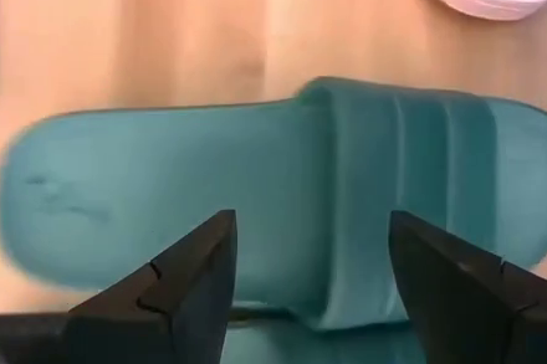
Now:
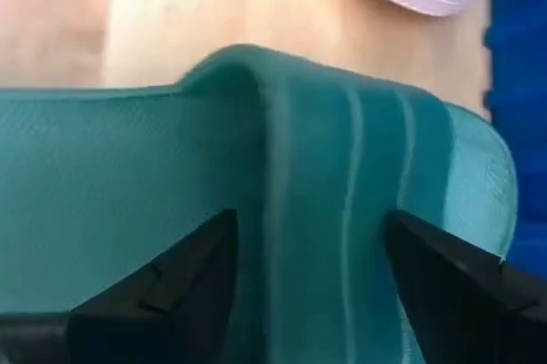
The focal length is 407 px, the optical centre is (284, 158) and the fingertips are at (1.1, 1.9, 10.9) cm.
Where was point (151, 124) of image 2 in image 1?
[277, 126]
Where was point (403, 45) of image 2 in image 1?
[486, 46]
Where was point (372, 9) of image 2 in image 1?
[456, 22]
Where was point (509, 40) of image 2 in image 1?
out of view
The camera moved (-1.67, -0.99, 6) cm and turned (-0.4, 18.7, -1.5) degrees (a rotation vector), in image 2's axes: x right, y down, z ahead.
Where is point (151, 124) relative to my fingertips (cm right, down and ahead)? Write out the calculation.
Match in image 1: (277, 126)
Lens distortion: too large to triangulate
Depth by eye ≈ 11.1 cm
Right of the camera = (x - centre x) * depth / focal length = (151 - 284) * 11.1 / 407 = -3.6 cm
Down from the camera = (y - centre y) * depth / focal length = (124 - 158) * 11.1 / 407 = -0.9 cm
Offset = (right, down, depth) - fingertips = (-3.6, -0.9, 11.1) - (1.1, 1.9, 10.9) = (-4.7, -2.8, 0.2) cm
Would closing now pinch that exact spot? no
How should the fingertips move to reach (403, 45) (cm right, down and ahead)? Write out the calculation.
Match in image 1: (486, 46)
Lens distortion: small
Without the rotation = (486, 46) rotated by (0.4, -18.7, 1.5) degrees = (342, 57)
Shift in x = 342 - 403 = -61 px
Pixels from centre = 342 - 284 = 58 px
Depth = (focal length * move right - pixels from centre * move ahead) / shift = (407 * (-1.67) - 58 * 6) / (-61) = (-679.69 - 348) / (-61) = -1027.69 / (-61) = 16.8 cm
Right of the camera = (x - centre x) * depth / focal length = (403 - 284) * 16.8 / 407 = 4.9 cm
Down from the camera = (y - centre y) * depth / focal length = (45 - 158) * 16.8 / 407 = -4.7 cm
Offset = (right, down, depth) - fingertips = (4.9, -4.7, 16.8) - (1.1, 1.9, 10.9) = (3.8, -6.6, 5.9) cm
Would closing now pinch that exact spot? no
